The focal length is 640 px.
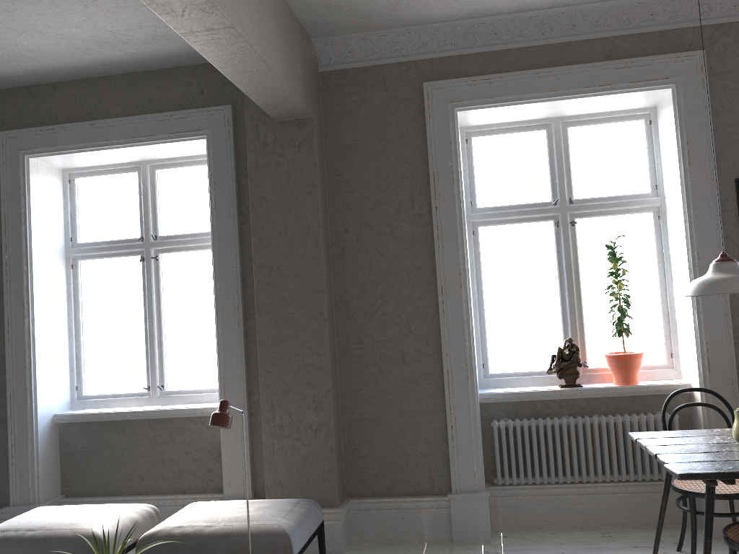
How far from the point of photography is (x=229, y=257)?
433 cm

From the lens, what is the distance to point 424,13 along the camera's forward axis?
394 cm

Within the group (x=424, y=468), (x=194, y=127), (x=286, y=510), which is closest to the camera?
(x=286, y=510)

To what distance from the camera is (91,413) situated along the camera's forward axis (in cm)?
462

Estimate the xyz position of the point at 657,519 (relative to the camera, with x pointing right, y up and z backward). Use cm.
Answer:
(166, -155, -409)

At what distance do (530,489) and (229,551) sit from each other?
1.99 m

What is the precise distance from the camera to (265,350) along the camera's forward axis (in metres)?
4.09

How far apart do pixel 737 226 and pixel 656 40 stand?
1281 mm

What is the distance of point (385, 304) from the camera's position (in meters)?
4.20

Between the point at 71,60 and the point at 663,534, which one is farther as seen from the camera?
the point at 71,60

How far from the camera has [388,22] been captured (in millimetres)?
4036

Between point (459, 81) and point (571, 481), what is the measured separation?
2.69 meters

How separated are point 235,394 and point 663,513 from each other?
269cm

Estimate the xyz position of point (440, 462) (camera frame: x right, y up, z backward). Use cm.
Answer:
(28, -119, -410)

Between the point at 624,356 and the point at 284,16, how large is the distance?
2.93 metres

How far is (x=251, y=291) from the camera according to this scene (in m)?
4.33

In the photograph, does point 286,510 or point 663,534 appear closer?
point 286,510

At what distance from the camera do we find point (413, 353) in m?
4.16

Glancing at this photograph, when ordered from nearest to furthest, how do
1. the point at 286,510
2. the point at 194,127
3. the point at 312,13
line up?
the point at 286,510 < the point at 312,13 < the point at 194,127

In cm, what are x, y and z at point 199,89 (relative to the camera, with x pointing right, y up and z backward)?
(-138, 131, -446)

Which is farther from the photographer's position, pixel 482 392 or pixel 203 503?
pixel 482 392

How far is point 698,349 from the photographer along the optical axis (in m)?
3.92

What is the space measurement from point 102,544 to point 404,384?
1.91 meters
